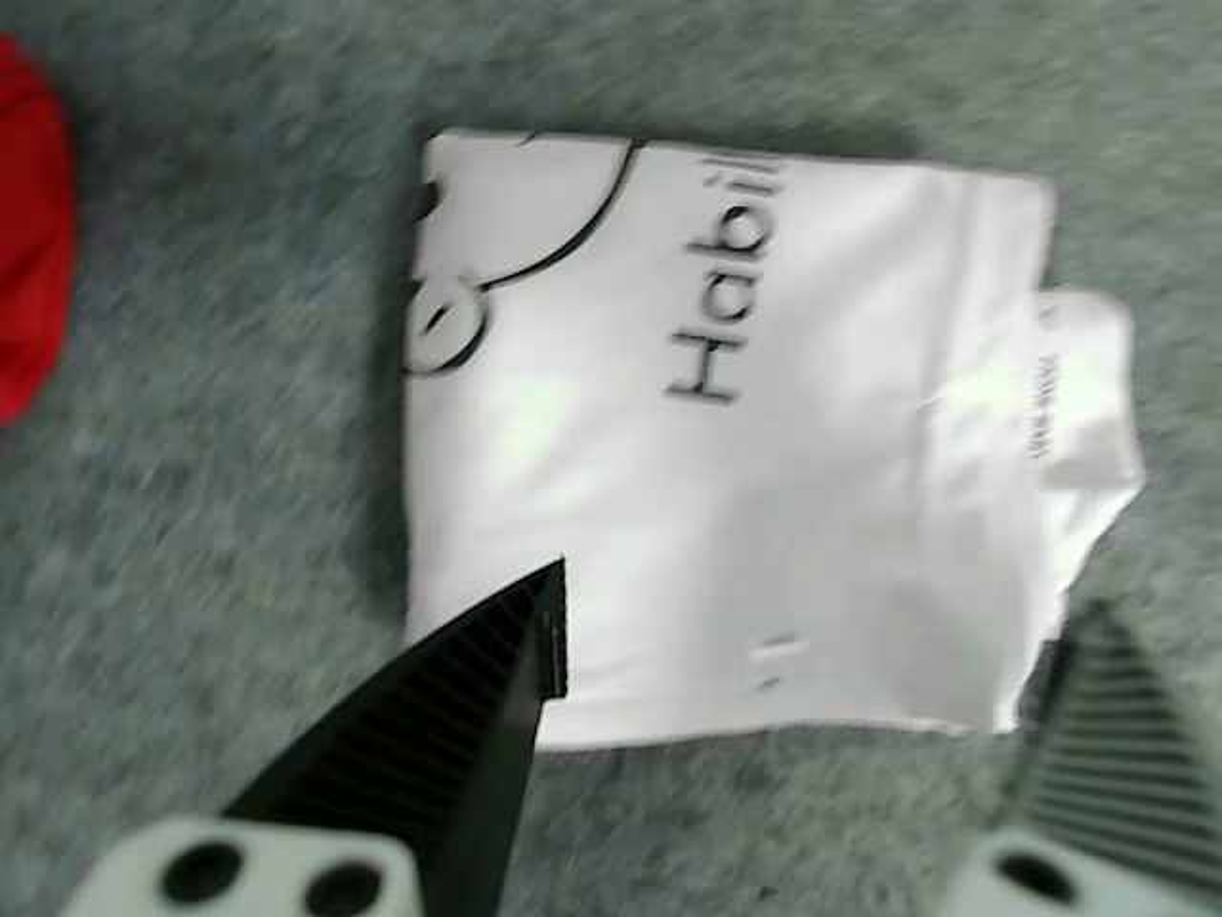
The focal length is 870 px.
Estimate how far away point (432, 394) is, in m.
0.201
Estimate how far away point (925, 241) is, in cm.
20.7
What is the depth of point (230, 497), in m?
0.228
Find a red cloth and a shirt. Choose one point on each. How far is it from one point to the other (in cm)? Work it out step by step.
Red cloth: pixel (29, 228), depth ≈ 20.9 cm
Shirt: pixel (764, 421), depth ≈ 20.5 cm
Gap in the image plane ≈ 18.2 cm
Depth gap = 20.9 − 20.5 = 0.4 cm
Straight-line distance = √(gap in the image plane² + depth gap²) = √(18.2² + 0.4²) = 18.2 cm
